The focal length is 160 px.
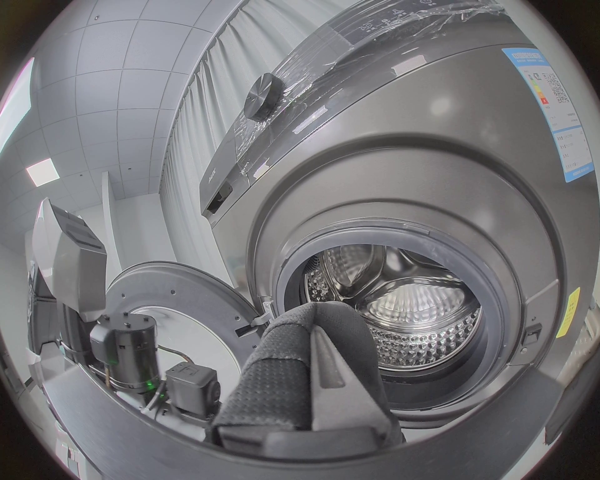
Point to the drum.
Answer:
[412, 312]

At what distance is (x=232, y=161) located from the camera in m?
0.22

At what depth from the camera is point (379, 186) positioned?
0.12 m

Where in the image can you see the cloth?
(337,319)

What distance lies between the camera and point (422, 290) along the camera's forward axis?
1.211 feet

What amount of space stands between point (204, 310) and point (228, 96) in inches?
55.80

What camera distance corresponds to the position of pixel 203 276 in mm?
271

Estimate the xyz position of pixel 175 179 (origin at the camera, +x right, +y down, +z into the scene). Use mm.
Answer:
(-1979, -954, 2094)

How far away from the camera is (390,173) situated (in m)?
0.12

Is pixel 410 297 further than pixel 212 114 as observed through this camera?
No

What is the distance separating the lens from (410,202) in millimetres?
114

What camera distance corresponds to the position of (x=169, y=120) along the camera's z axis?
1.78 metres

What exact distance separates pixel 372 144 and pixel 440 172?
0.06 meters

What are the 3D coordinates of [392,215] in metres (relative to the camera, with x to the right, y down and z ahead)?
(0.078, -0.020, 0.126)

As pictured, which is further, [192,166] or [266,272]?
[192,166]

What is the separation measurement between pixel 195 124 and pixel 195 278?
6.390 ft

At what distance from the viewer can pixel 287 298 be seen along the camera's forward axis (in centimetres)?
26.1

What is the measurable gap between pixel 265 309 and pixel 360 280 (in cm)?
32.0

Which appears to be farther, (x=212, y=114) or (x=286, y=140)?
(x=212, y=114)
